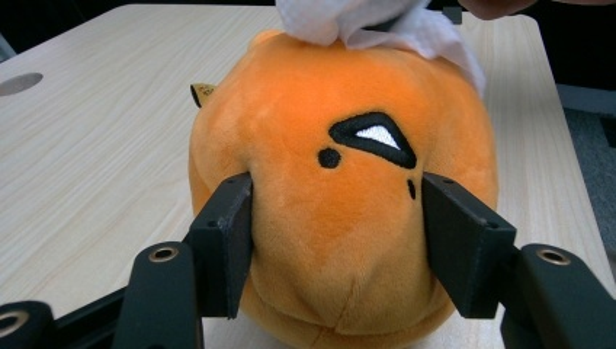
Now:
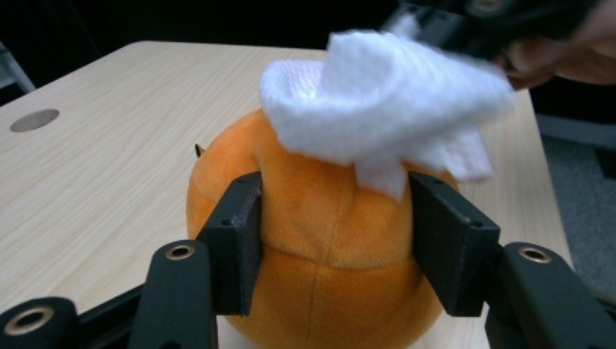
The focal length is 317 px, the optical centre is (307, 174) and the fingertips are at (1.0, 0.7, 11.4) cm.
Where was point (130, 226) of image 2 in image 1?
[119, 184]
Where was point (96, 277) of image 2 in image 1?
[84, 235]
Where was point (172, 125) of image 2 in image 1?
[162, 84]
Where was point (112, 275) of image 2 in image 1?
[101, 233]
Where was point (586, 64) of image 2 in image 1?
out of view
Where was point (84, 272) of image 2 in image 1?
[71, 231]
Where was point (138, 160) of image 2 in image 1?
[127, 120]
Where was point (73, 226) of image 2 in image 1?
[59, 186]
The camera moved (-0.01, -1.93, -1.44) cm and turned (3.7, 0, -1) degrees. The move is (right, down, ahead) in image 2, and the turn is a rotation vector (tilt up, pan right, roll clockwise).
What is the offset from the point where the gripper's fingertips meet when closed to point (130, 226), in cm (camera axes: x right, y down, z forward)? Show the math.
In image 1: (119, 184)
Lens distortion: small
Corrected for the turn = (119, 184) rotated by (-3.7, 0, 1) degrees = (118, 201)
Shift in y = 201 - 226 = -25 px
Pixels from centre = 201 - 174 = 27 px
Depth = (focal length · move down - pixels from centre · move ahead) / shift = (317 · (-1.93) - 27 · (-1.44)) / (-25) = (-611.81 - (-38.88)) / (-25) = -572.93 / (-25) = 22.9 cm
Right of the camera ≈ -13.0 cm
Down from the camera ≈ 3.7 cm
Offset = (right, down, depth) - fingertips = (-13.0, 3.7, 22.9) - (1.0, 0.7, 11.4) = (-14.0, 3.0, 11.5) cm
Is that point where the fingertips would close? no
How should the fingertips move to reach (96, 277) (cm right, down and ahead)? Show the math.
In image 1: (84, 235)
Lens distortion: small
Corrected for the turn = (84, 235) rotated by (-3.7, 0, 1) degrees = (80, 253)
Shift in y = 253 - 277 = -24 px
Pixels from centre = 253 - 174 = 79 px
Depth = (focal length · move down - pixels from centre · move ahead) / shift = (317 · (-1.93) - 79 · (-1.44)) / (-24) = (-611.81 - (-113.76)) / (-24) = -498.05 / (-24) = 20.8 cm
Right of the camera ≈ -14.1 cm
Down from the camera ≈ 6.8 cm
Offset = (right, down, depth) - fingertips = (-14.1, 6.8, 20.8) - (1.0, 0.7, 11.4) = (-15.1, 6.1, 9.4) cm
Is that point where the fingertips would close? no
